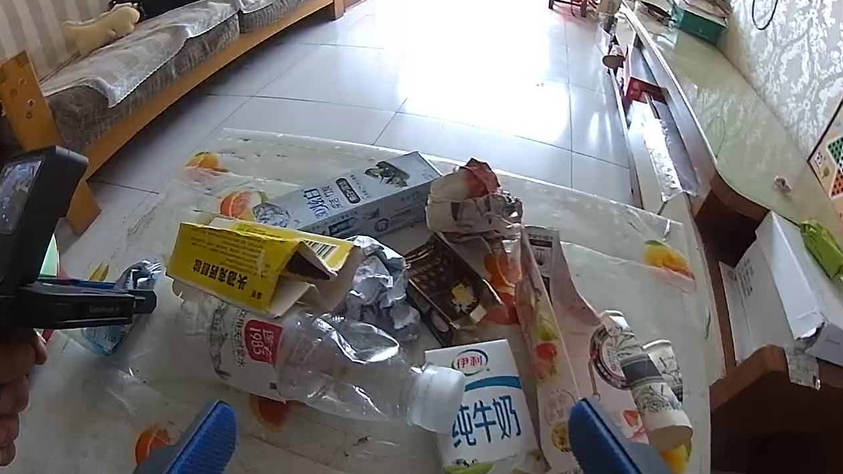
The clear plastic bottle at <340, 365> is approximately 4.7 cm in width.
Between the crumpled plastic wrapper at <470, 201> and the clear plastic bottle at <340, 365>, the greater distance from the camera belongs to the crumpled plastic wrapper.
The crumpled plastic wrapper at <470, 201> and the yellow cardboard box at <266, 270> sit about 14.7 cm from each other.
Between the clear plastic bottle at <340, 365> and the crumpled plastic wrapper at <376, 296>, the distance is 6.6 cm.
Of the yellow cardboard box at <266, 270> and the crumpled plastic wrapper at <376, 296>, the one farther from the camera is the crumpled plastic wrapper.
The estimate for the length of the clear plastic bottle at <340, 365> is 9.0 cm.
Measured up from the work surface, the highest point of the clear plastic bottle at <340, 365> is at 7.0 cm.
